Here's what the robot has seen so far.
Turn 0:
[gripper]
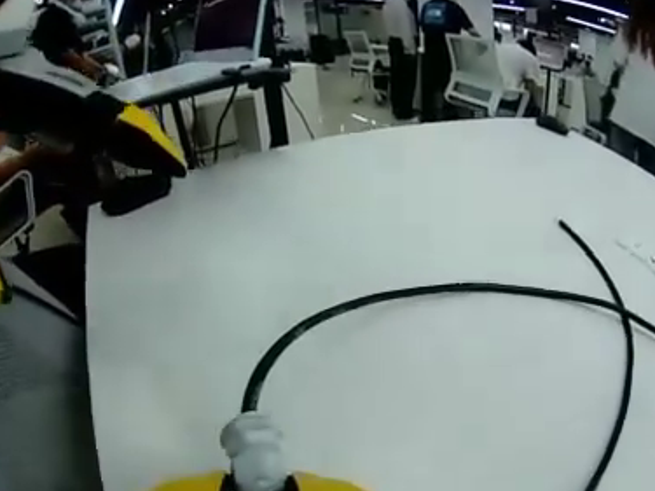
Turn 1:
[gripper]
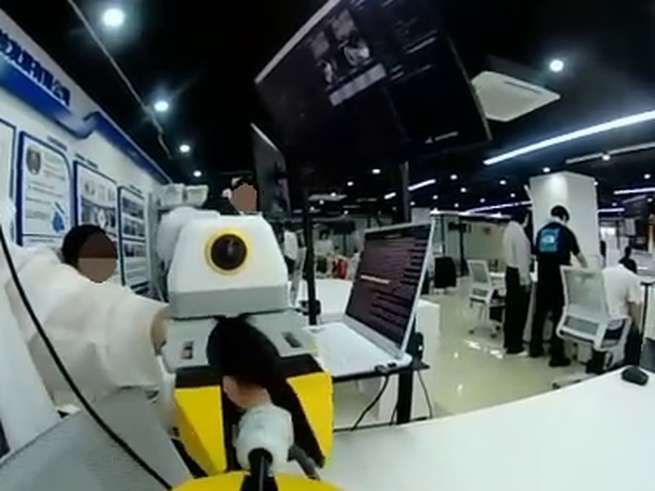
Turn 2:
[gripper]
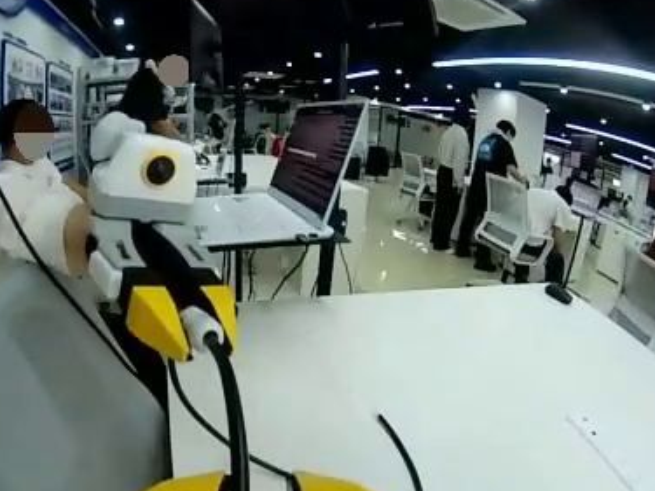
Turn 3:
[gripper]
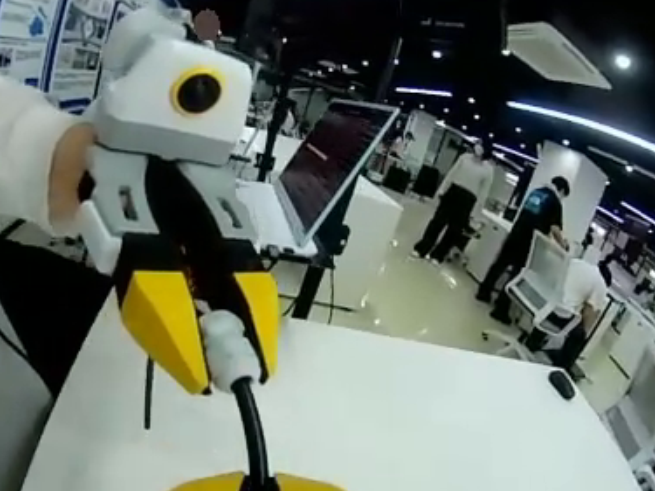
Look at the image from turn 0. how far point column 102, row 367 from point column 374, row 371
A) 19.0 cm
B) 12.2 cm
A
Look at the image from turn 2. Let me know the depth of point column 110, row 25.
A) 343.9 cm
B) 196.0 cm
A
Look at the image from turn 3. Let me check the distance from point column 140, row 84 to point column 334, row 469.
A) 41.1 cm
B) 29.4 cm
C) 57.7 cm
A
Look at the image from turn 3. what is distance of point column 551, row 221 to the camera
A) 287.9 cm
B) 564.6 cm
A
